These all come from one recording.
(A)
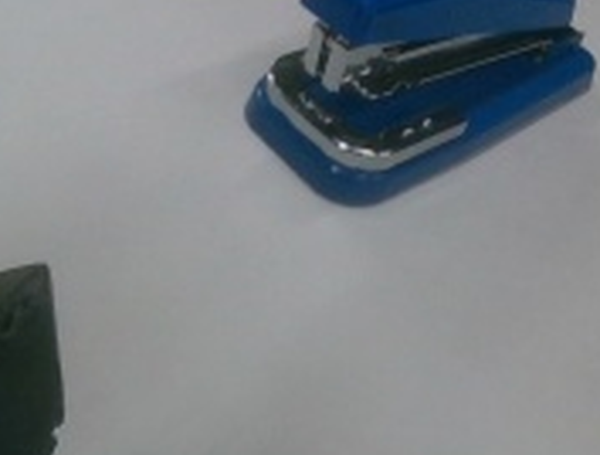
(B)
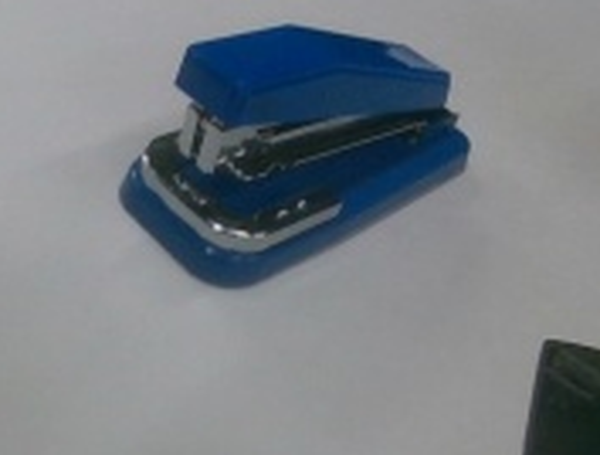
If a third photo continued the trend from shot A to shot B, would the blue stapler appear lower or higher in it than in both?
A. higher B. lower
B. lower
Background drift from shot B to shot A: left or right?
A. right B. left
A. right
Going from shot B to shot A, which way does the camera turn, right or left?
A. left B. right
A. left
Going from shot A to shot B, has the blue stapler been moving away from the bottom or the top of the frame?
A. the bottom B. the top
B. the top
